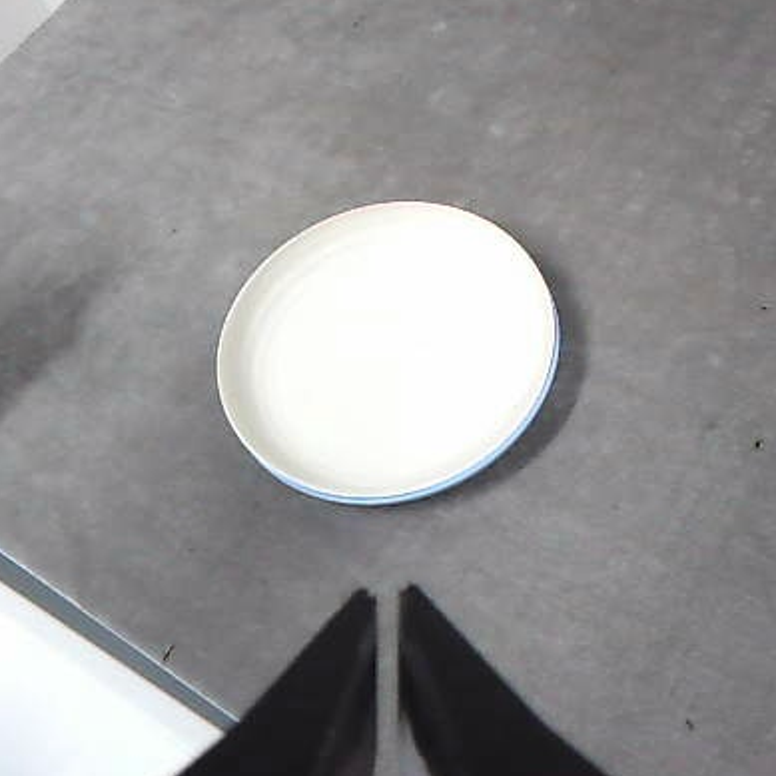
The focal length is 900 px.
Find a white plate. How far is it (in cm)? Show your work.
Position in the image: (388, 354)
Edge pixels: (234, 430), (541, 276)
Span in the image = sqrt((541 - 234)**2 + (430 - 276)**2) = 343 px
Actual span ~ 20.1 cm
Depth = focal length * actual span / span in the image = 900 * 20.1 / 343 = 52.7 cm
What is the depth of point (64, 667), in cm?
49.6
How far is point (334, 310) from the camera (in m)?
0.572
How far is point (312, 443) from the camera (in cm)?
52.2
